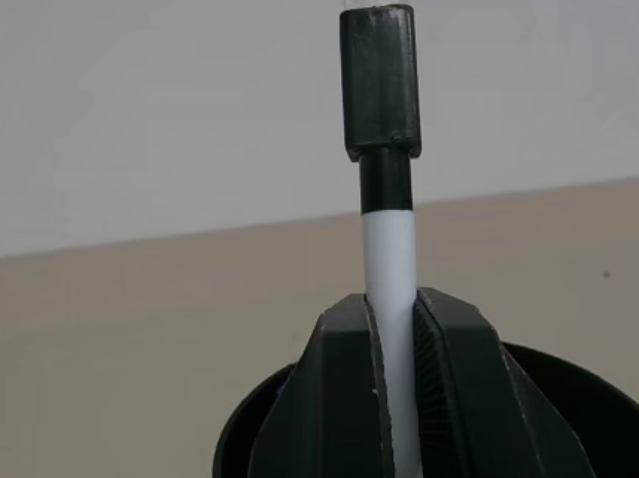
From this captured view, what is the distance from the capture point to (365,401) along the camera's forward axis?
6.4 centimetres

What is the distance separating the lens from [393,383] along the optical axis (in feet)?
0.290

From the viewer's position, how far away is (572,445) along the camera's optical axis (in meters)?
0.062

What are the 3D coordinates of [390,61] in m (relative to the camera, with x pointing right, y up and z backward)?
(0.012, 0.029, -0.099)

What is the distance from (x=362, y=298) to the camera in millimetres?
98

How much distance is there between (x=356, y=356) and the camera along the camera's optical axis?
0.071 metres

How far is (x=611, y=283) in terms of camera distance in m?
0.436

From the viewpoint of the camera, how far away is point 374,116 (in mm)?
98

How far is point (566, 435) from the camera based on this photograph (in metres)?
0.063

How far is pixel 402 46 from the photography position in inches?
3.92

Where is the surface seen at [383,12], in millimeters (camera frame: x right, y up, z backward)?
(11, 38, -100)
